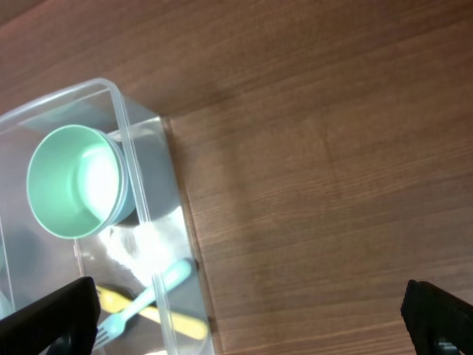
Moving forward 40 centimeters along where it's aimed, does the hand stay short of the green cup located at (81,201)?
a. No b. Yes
a.
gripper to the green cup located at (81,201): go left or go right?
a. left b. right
a.
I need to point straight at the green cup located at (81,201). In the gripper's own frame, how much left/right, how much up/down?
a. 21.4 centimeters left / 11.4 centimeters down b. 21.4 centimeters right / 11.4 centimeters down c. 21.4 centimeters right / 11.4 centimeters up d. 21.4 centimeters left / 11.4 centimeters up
a.
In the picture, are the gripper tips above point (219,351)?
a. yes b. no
a.
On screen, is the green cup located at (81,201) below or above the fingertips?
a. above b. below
a.
